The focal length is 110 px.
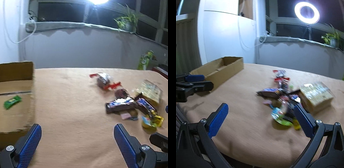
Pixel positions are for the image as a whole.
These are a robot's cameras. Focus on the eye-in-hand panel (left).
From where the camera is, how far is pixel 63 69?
42.7 centimetres

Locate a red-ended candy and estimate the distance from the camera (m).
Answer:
(103, 80), 0.333 m

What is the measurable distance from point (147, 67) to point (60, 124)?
1069 millimetres

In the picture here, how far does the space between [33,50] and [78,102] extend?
0.640 m

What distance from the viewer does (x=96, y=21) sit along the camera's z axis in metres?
0.818

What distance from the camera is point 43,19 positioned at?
1261 millimetres

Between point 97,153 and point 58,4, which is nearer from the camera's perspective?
point 97,153

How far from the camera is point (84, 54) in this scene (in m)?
0.858

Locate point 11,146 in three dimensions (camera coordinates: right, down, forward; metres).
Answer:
(-0.055, 0.047, 0.063)

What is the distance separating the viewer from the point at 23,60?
28.38 inches

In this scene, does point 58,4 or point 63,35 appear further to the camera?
point 58,4

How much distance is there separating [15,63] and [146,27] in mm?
2173

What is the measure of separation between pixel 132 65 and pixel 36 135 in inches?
44.73

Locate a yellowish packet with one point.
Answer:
(150, 91)

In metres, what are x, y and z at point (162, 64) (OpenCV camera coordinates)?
(0.924, -0.250, 1.087)

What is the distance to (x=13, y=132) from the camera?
106 millimetres

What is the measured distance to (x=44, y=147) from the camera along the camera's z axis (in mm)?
154

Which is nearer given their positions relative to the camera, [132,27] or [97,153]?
[97,153]

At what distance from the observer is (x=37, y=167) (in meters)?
0.121
